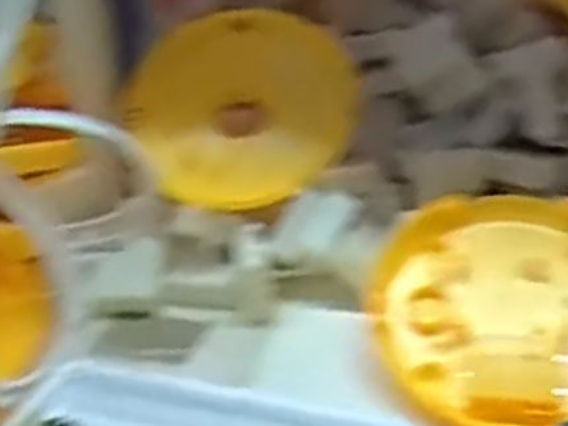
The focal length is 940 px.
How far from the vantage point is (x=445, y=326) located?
0.64m

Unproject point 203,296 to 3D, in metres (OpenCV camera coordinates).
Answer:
(-0.062, 0.064, 0.719)

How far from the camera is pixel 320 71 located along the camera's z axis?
0.73 meters

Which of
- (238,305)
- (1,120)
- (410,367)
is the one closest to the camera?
(1,120)

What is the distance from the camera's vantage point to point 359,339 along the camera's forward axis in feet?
2.17

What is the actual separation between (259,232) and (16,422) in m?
0.24

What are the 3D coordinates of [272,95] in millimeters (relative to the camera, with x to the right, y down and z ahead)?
(-9, -93, 747)

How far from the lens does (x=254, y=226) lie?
725mm

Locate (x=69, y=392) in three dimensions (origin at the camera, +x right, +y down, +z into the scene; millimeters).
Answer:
(-141, 118, 610)

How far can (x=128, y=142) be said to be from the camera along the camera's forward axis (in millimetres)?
660

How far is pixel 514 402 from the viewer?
0.59 m

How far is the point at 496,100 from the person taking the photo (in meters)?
0.78

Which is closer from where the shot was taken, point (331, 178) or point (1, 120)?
point (1, 120)

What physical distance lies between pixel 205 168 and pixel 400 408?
266 mm

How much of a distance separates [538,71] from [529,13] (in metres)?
0.09

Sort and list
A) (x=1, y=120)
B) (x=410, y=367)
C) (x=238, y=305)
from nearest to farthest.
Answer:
(x=1, y=120)
(x=410, y=367)
(x=238, y=305)

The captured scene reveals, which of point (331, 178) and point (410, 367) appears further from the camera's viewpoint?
point (331, 178)

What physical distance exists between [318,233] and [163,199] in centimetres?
12.5

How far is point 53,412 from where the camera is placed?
1.958ft

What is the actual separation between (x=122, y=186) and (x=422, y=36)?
0.28 metres

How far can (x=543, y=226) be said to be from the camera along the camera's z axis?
2.173 feet

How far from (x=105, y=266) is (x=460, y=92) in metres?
0.32
